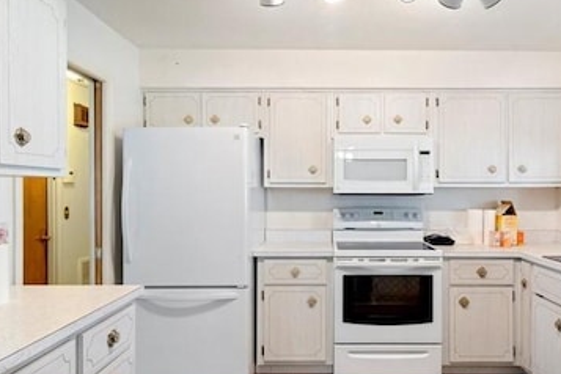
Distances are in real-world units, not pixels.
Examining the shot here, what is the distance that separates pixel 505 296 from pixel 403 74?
1824 mm

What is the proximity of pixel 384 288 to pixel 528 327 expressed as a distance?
999mm

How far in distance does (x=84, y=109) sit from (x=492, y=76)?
3210 millimetres

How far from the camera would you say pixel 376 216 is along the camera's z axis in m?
3.47

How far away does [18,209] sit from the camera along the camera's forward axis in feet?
7.10

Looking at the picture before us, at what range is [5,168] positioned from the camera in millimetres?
1620

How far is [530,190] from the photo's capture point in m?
3.43

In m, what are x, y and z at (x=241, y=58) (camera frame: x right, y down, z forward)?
(-0.28, -0.99, 3.51)

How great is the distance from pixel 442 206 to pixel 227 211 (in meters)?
1.79

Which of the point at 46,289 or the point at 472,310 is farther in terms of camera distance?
the point at 472,310

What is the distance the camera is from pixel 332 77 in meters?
3.43

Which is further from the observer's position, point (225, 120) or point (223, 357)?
point (225, 120)

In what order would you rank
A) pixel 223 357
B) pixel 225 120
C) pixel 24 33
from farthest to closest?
pixel 225 120, pixel 223 357, pixel 24 33

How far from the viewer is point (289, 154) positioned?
3406mm

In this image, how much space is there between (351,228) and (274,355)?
1118 mm

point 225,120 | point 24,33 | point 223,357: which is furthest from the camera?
point 225,120

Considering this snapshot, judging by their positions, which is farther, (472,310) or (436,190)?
(436,190)

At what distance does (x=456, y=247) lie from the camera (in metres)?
3.17

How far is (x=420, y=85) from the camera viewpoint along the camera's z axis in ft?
11.0

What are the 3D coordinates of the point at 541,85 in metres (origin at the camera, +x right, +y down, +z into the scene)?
(2.05, -0.79, 3.24)

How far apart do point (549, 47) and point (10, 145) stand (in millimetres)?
3457

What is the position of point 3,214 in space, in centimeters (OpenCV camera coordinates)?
(-118, 12, 207)

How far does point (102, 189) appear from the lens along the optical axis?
10.0 feet
